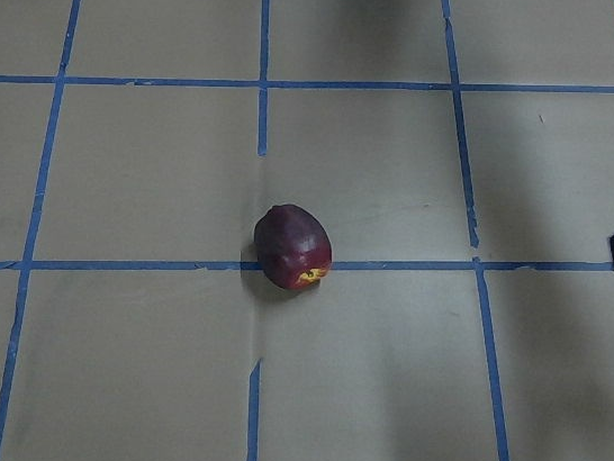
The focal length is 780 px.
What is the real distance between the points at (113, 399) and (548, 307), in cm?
46.2
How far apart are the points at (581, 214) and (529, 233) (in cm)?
7.0
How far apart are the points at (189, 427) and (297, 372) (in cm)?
11.8
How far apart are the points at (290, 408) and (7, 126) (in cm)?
46.9
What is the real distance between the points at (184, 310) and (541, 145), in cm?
46.0
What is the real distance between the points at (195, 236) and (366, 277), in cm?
19.3
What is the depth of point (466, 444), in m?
0.767
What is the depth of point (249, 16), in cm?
102.4
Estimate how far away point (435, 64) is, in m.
0.994
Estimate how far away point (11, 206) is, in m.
0.871
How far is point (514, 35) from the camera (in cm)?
103.1
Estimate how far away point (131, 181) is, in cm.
89.8
